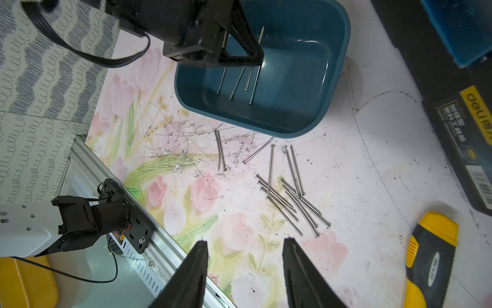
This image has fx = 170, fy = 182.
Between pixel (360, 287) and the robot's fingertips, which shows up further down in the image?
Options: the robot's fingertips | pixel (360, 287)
pixel (360, 287)
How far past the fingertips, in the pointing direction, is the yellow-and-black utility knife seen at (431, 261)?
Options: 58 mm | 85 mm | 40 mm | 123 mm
58 mm
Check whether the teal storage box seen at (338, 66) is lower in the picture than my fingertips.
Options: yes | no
no
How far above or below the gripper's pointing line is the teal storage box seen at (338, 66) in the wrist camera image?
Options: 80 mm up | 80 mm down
80 mm up
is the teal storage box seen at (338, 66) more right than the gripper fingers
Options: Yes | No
Yes
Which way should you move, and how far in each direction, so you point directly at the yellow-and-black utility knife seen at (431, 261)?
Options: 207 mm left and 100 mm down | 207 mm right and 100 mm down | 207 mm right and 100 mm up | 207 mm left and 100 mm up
207 mm right and 100 mm down
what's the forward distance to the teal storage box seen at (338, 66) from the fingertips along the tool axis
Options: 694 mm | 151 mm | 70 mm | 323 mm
151 mm
